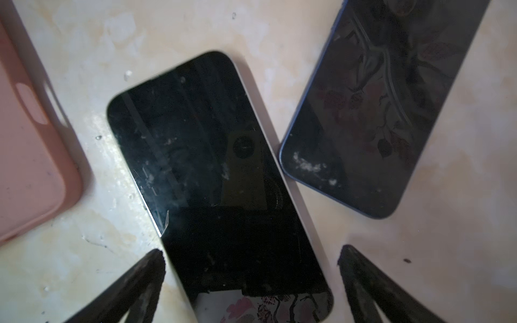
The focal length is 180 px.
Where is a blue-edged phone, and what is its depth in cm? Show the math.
Pixel: (377, 112)
Edge pixels: (320, 59), (439, 113)
Apparent span = √((439 − 320)² + (113 − 59)²) = 131 px
True span ≈ 7.3 cm
Depth = focal length × true span ÷ apparent span = 180 × 7.3 ÷ 131 = 10.0 cm
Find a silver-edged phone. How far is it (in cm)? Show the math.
Pixel: (213, 179)
Edge pixels: (157, 233), (282, 178)
Apparent span = √((282 − 157)² + (233 − 178)²) = 137 px
True span ≈ 7.1 cm
Depth = focal length × true span ÷ apparent span = 180 × 7.1 ÷ 137 = 9.3 cm
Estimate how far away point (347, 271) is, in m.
0.090
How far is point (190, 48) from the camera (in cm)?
10.6
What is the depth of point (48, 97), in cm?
10.2
